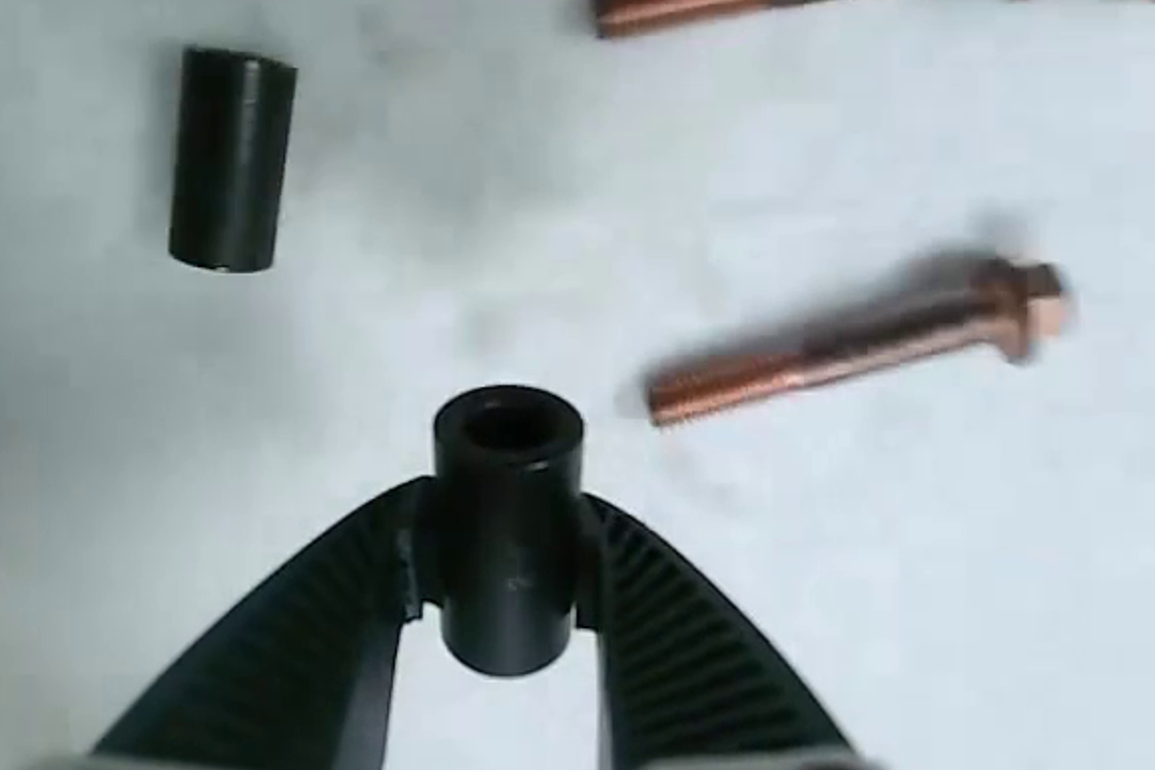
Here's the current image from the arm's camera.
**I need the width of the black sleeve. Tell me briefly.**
Maybe 2.1 cm.

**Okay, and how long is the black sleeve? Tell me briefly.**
I'd say 4.0 cm.

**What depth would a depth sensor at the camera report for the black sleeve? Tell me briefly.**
Approximately 11.6 cm.

